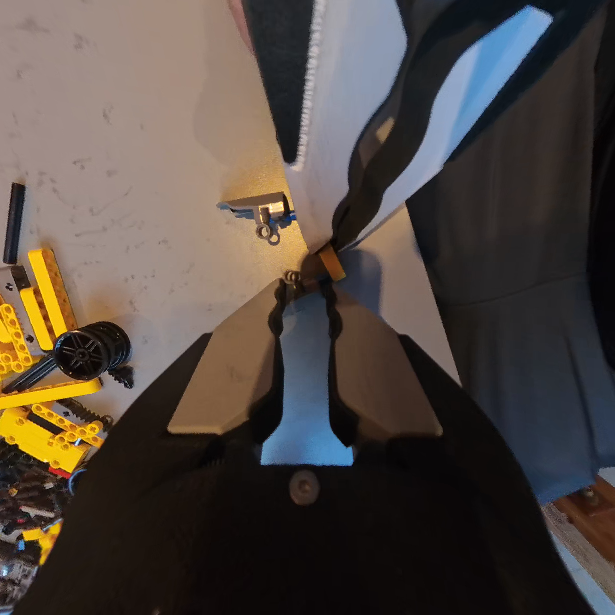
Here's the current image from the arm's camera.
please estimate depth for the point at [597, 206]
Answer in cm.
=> Around 20.3 centimetres.
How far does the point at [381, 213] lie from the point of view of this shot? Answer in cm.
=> Around 11.3 centimetres.
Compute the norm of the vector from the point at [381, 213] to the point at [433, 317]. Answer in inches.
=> Around 3.1 inches.
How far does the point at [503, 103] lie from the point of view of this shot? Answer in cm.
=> Around 8.3 centimetres.
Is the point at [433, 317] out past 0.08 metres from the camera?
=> Yes.
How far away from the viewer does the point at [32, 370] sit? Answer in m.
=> Around 0.165 metres.
